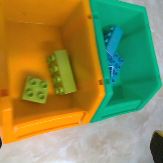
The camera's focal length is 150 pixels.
[request] how far left-right is the green bin seen at 140,53 relative to the hand
A rough figure will do.
[reply] Right: 5 in
[request] What is the remaining forward travel for the fingers to reach the green bin seen at 140,53? A rough figure will do.
[reply] 8 in
